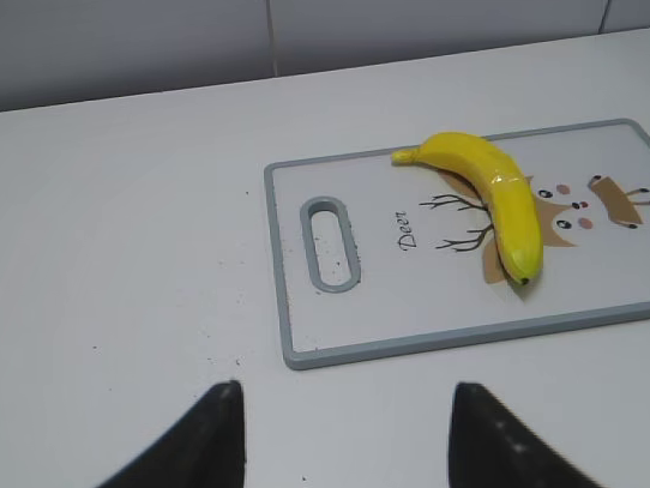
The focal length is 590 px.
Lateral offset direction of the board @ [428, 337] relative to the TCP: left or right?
Right, judging by the image.
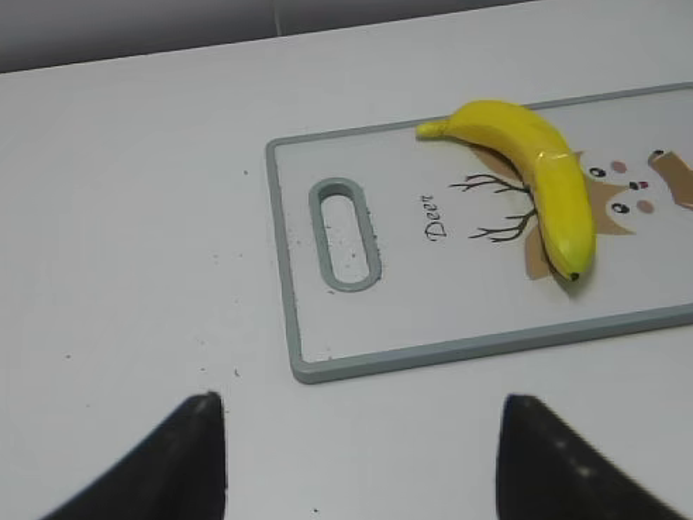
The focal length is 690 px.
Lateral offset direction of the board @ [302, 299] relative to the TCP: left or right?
Left, judging by the image.
